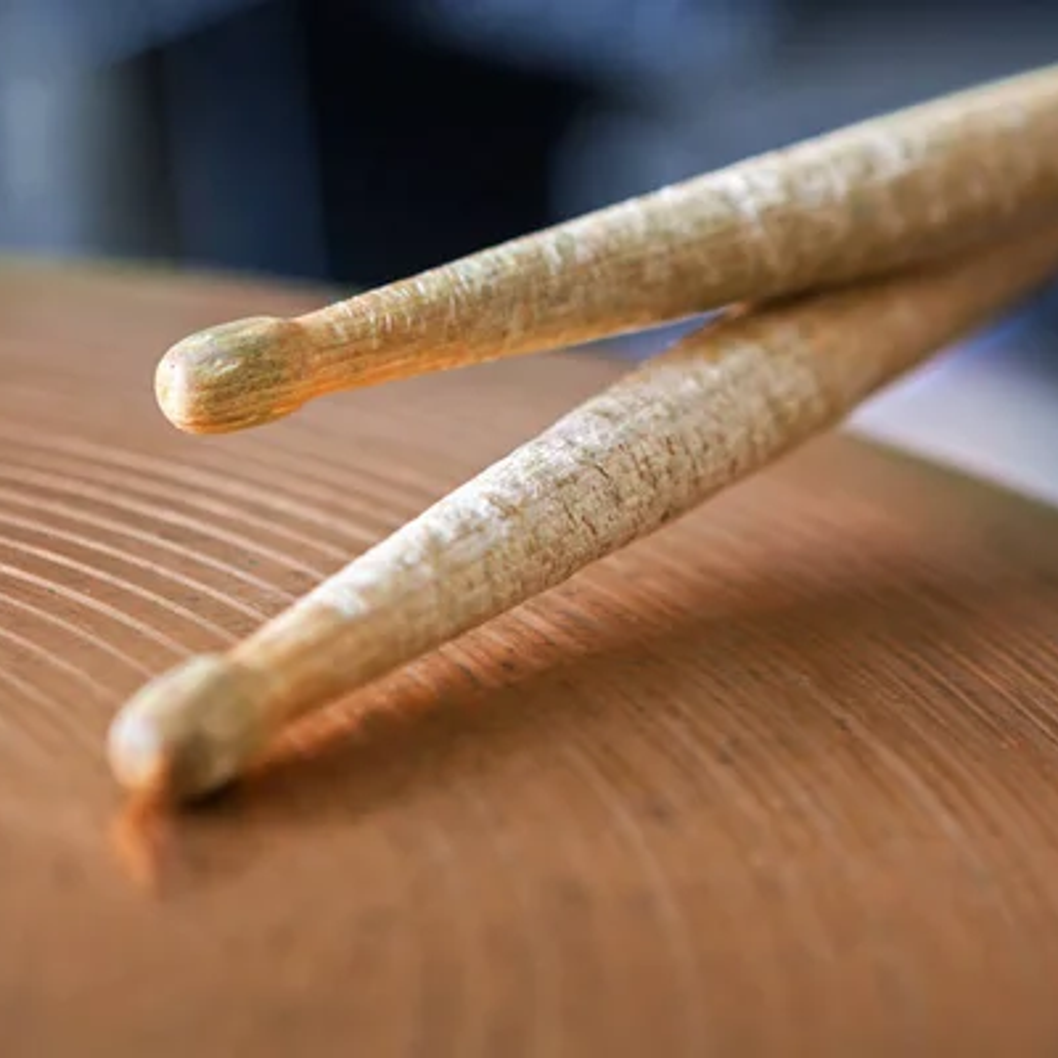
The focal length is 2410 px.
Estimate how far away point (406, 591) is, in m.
0.218
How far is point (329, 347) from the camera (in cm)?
22.8
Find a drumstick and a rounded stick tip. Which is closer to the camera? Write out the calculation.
Drumstick: pixel (569, 498), depth ~ 23.6 cm
Rounded stick tip: pixel (189, 731), depth ~ 20.1 cm
Depths: 20.1 < 23.6
Closer: rounded stick tip
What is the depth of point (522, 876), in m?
0.206
